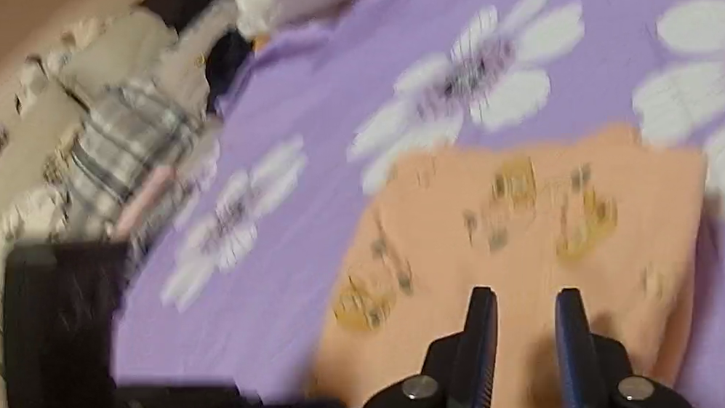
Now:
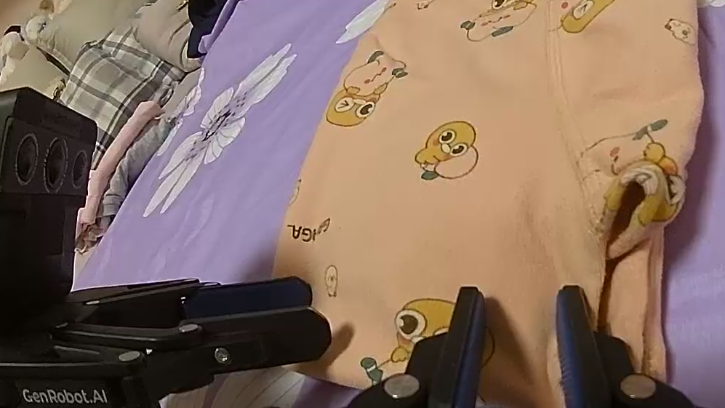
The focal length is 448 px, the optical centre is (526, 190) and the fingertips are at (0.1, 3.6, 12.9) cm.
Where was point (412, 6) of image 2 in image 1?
[414, 178]
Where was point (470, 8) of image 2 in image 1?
[471, 193]
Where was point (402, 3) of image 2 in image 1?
[404, 171]
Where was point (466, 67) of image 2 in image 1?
[465, 281]
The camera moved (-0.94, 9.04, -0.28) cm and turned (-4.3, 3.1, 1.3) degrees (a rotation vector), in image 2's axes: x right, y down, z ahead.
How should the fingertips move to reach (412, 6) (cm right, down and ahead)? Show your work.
Same point in image 1: (414, 178)
Lens distortion: too large to triangulate
Estimated depth ≈ 25.7 cm
Right of the camera ≈ -7.1 cm
Down from the camera ≈ -11.6 cm
Offset = (right, down, depth) - fingertips = (-7.1, -11.6, 25.7) - (0.1, 3.6, 12.9) = (-7.2, -15.2, 12.8) cm
Would the fingertips close on that exact spot? no
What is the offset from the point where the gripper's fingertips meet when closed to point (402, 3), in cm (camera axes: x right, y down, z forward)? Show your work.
Same point in image 1: (404, 171)
Lens distortion: too large to triangulate
Estimated depth ≈ 26.5 cm
Right of the camera ≈ -8.1 cm
Down from the camera ≈ -12.2 cm
Offset = (right, down, depth) - fingertips = (-8.1, -12.2, 26.5) - (0.1, 3.6, 12.9) = (-8.2, -15.8, 13.6) cm
Would the fingertips close on that exact spot? no
